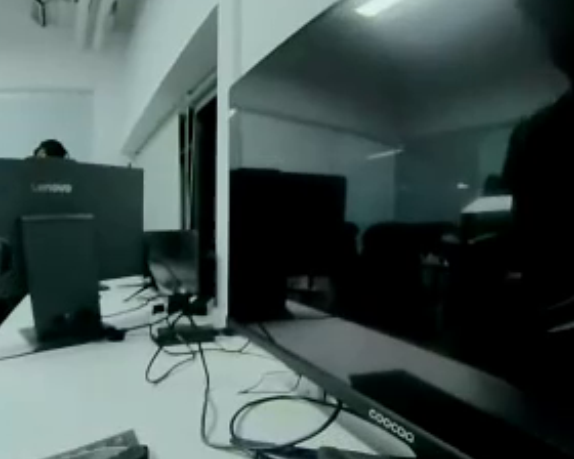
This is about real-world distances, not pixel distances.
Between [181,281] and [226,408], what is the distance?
635 mm

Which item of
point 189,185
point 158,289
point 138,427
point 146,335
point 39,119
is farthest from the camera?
point 39,119

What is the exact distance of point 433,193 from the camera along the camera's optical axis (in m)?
0.20

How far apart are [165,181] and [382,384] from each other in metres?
2.03

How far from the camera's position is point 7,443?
22.2cm

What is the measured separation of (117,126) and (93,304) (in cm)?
266.1

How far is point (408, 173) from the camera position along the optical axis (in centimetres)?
22.1

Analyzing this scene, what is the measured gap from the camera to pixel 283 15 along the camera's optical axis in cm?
72.8

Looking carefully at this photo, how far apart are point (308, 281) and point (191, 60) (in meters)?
1.37

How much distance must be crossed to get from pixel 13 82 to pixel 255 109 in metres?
3.29

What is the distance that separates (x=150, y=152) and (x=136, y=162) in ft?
1.92

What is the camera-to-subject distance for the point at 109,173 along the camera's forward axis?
0.77 meters

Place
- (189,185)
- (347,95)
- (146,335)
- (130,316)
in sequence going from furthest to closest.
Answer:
(189,185), (130,316), (146,335), (347,95)

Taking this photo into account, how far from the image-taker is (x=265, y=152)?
0.38 metres

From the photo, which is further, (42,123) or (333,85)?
(42,123)

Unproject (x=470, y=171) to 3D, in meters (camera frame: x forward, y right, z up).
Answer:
(0.184, 0.110, 0.038)

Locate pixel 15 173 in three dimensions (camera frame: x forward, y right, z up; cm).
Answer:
(55.2, -60.1, 16.3)

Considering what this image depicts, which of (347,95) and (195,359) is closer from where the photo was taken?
(347,95)

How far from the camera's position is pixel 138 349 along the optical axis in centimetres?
57.0

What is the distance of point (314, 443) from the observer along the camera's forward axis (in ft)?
1.06

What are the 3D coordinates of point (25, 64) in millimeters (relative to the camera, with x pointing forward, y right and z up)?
(2231, -2317, 1726)

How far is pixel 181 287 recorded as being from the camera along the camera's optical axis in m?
0.96

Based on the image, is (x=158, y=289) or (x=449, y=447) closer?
(x=449, y=447)
